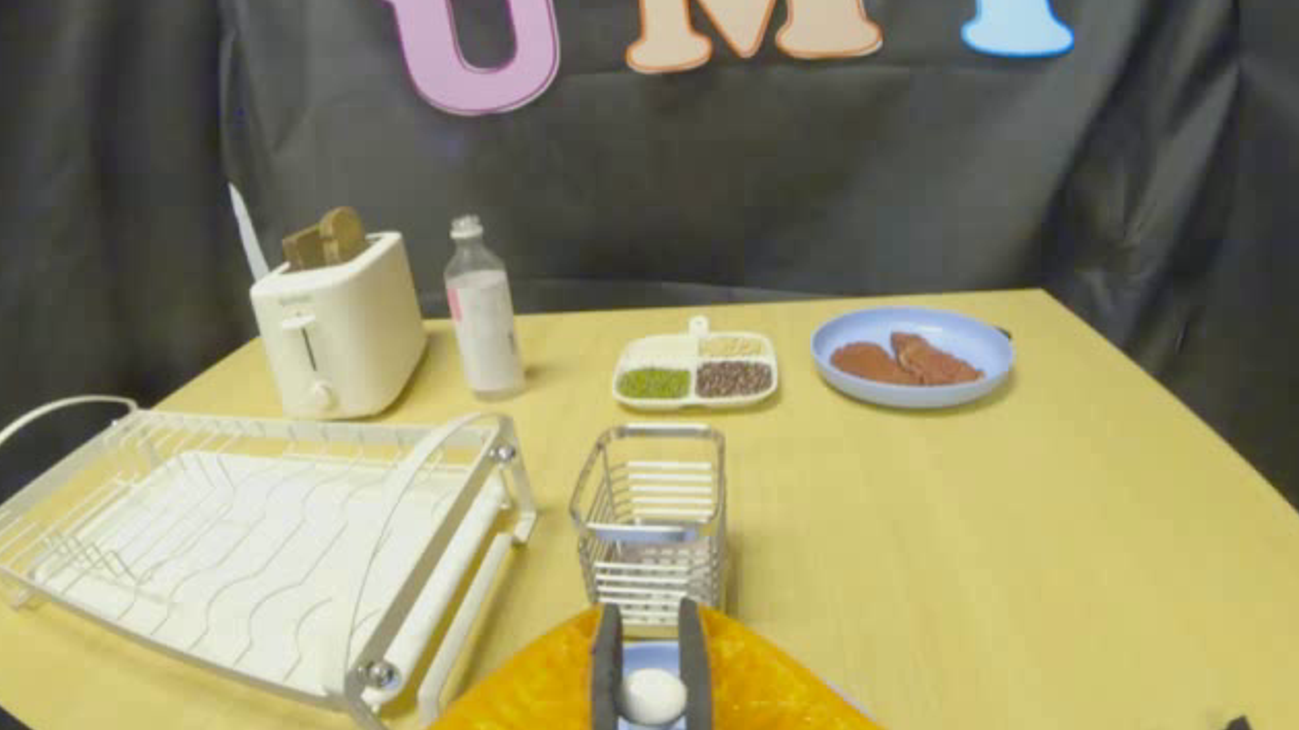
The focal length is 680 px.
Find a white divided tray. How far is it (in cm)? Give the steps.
Pixel: (677, 349)
Edges: (616, 367), (777, 360)
Size in pixels = √((777 − 616)² + (367 − 360)²) = 161 px
Actual size ≈ 15.8 cm
Depth = focal length × actual size ÷ size in pixels = 680 × 15.8 ÷ 161 = 66.7 cm
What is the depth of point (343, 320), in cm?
59.1
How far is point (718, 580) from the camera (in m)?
0.359
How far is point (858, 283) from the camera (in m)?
0.896
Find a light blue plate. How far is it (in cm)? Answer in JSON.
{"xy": [961, 335], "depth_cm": 62.9}
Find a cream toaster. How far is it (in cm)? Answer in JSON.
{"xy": [339, 314], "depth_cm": 58.7}
